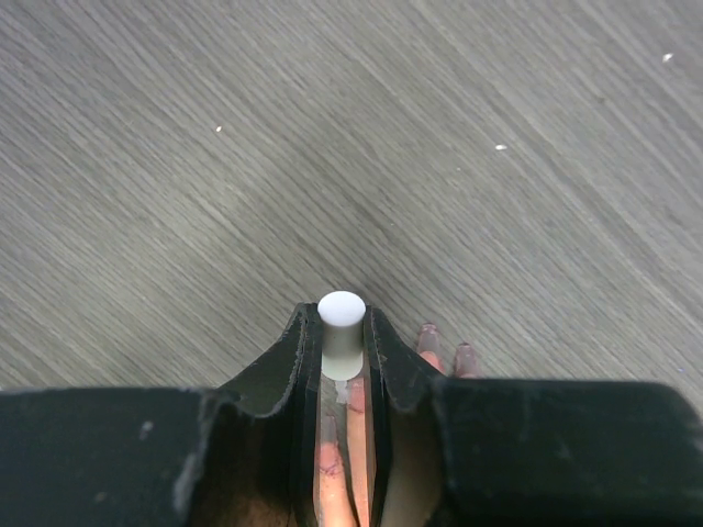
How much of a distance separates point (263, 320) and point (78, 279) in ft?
0.255

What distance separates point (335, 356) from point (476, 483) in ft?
0.375

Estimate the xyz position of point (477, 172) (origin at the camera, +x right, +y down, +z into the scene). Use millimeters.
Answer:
(50, -37, 172)

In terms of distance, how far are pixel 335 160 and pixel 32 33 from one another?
12.6cm

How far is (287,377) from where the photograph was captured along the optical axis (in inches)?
3.37

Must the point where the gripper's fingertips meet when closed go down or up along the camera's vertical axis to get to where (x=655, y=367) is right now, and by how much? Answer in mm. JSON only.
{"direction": "down", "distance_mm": 25}

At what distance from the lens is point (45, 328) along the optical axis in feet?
0.586

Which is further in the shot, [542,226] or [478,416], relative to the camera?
[542,226]

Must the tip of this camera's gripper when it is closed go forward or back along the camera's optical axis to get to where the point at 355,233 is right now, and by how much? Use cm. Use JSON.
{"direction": "forward", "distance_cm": 2.6}

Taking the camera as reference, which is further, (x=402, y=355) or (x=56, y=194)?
(x=56, y=194)

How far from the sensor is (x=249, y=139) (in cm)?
17.0

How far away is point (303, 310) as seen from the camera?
0.460 ft

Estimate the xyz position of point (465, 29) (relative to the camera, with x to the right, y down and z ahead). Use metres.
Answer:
(0.044, -0.092, 0.166)

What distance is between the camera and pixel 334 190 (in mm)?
173

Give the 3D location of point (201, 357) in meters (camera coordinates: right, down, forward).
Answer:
(-0.063, 0.038, 0.181)

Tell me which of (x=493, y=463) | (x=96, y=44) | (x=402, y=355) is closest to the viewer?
(x=493, y=463)

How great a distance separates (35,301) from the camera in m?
0.177

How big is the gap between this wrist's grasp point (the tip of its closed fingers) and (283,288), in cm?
3.8

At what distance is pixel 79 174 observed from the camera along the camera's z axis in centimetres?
17.1

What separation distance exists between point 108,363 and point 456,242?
0.506 ft

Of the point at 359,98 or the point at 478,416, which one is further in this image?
the point at 359,98

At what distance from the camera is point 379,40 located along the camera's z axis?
0.545 ft

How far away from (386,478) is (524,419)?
3.6 cm

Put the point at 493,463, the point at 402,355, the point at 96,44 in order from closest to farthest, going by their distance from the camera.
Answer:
the point at 493,463 → the point at 402,355 → the point at 96,44

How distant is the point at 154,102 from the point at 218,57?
0.031 meters

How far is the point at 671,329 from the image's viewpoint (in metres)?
0.180

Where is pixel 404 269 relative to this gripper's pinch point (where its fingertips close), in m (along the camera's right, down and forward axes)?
(0.025, -0.017, 0.027)
